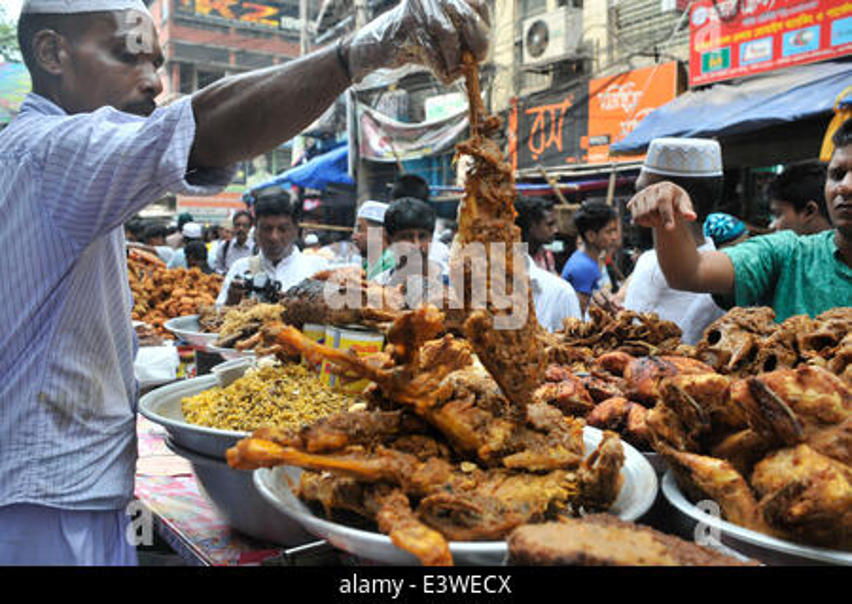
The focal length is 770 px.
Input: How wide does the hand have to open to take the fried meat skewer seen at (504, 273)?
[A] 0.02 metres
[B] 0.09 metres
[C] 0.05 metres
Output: [B]
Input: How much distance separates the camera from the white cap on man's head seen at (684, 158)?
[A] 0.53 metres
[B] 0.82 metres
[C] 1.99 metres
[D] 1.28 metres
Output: [C]
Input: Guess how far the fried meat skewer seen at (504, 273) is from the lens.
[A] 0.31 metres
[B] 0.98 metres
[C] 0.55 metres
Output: [B]
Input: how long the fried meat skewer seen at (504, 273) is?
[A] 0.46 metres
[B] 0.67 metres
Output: [A]
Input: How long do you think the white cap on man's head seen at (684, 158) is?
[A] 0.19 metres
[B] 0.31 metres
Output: [A]
